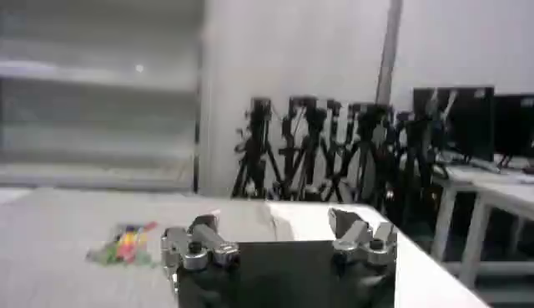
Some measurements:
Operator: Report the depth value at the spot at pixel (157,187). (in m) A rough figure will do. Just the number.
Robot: 1.0
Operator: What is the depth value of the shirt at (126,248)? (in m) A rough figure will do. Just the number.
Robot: 0.4
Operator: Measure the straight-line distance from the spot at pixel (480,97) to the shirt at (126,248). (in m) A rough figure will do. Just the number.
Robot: 1.5
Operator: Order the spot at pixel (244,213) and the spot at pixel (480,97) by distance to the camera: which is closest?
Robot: spot at pixel (244,213)
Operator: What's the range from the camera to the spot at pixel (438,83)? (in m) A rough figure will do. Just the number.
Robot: 1.8
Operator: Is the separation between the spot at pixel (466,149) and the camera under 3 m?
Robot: Yep.
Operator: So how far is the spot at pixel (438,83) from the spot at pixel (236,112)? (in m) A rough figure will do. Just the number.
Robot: 1.3
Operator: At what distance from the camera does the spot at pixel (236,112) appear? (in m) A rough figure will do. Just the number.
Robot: 1.6
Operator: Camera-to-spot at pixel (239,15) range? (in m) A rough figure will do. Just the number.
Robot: 1.5
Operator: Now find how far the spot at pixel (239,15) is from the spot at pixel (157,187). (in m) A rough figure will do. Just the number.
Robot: 1.1
